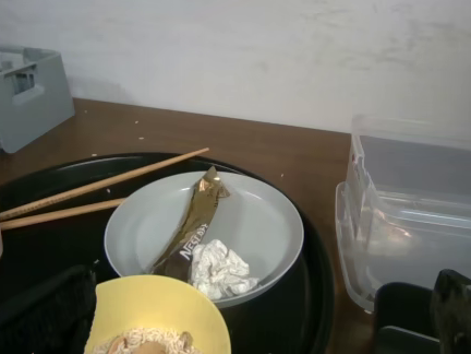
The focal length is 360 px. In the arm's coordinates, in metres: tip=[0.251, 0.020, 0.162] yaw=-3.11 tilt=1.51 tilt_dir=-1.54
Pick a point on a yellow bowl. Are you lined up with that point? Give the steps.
Yellow bowl: pixel (152, 321)
Going straight down, the gripper lands: below the image
Offset right in the image ~ -0.067 m
Offset up in the image ~ 0.095 m
Image right, in the arm's axes = (cos(yaw), sin(yaw)) = (cos(-3.11), sin(-3.11)) = (-1.000, -0.032)
Image up, in the arm's axes = (-sin(yaw), cos(yaw)) = (0.032, -1.000)
Move = offset right * image right + offset up * image up = -0.067 * (-1.000, -0.032) + 0.095 * (0.032, -1.000) = (0.070, -0.093) m
New position = tip + move = (0.251, 0.020) + (0.070, -0.093) = (0.321, -0.073) m
Length of the move = sqrt(0.070**2 + (-0.093)**2) = 0.116 m
Lined up (within 0.02 m)? 0.116 >= 0.02, so no
